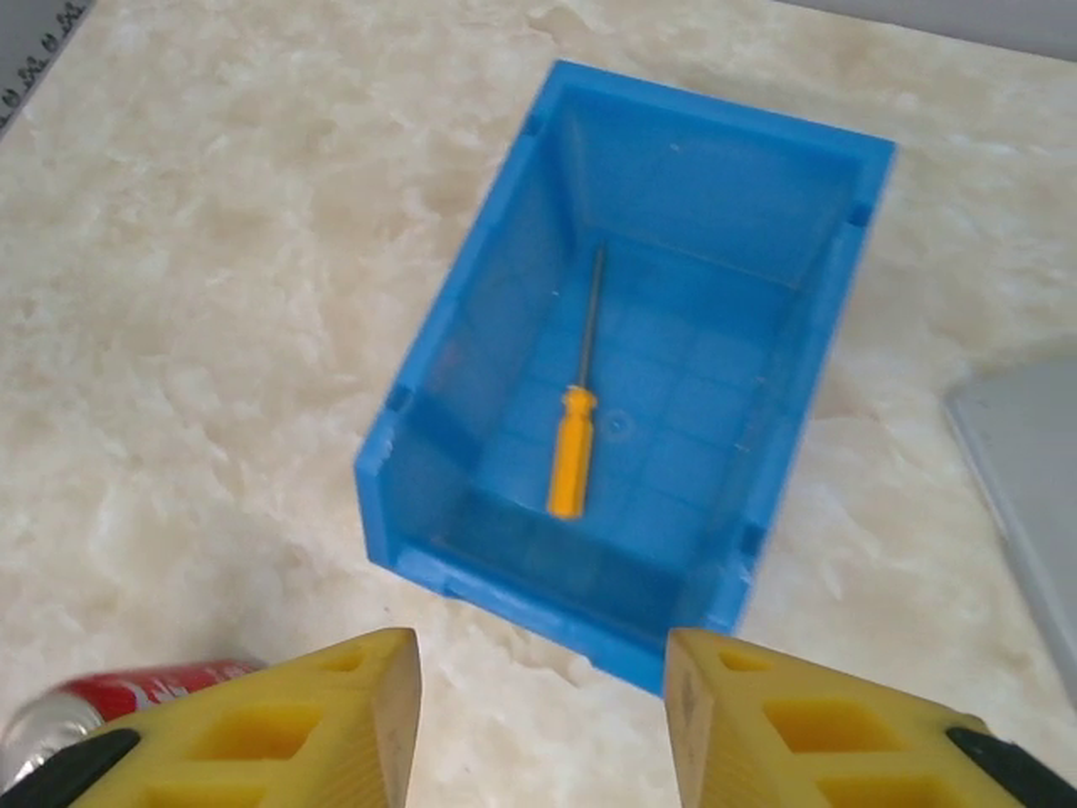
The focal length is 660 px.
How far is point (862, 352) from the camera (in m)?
0.356
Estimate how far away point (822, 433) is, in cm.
34.7
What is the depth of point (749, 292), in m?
0.371
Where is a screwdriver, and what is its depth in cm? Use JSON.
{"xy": [574, 433], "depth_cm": 34.4}
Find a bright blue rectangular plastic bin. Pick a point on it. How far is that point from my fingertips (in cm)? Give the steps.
Where the fingertips would meet: at (543, 661), depth ~ 9.3 cm
Bright blue rectangular plastic bin: at (731, 211), depth ~ 32.7 cm
Forward = object depth - fingertip depth = 32.7 - 9.3 = 23.4 cm
Right of the fingertips ~ 9.5 cm
Down from the fingertips ~ -13.5 cm
Distance = sqrt(forward**2 + right**2 + down**2) = sqrt(23.4**2 + 9.5**2 + (-13.5)**2) = 28.6 cm
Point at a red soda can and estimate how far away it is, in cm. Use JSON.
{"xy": [64, 714], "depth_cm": 24.3}
